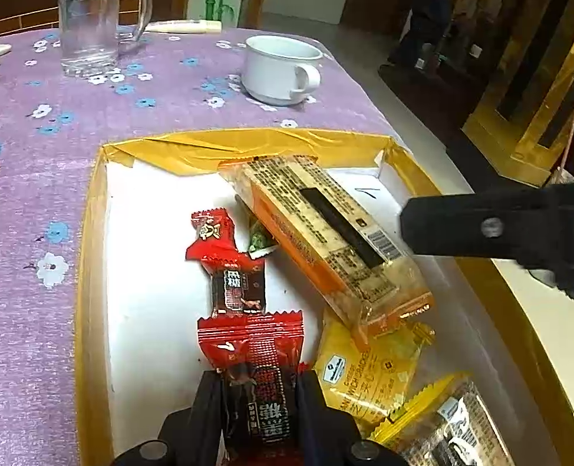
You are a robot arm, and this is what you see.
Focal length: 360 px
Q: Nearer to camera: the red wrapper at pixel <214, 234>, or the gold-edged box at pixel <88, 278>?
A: the gold-edged box
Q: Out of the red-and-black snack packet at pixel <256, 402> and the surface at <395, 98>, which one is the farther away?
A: the surface at <395, 98>
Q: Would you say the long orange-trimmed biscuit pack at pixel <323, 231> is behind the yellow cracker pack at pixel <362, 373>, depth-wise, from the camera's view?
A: yes
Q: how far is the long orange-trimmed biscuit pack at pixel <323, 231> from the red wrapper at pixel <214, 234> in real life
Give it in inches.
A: about 2.7 in
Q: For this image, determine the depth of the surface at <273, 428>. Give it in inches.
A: about 3.9 in
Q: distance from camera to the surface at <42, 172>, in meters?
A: about 0.244 m
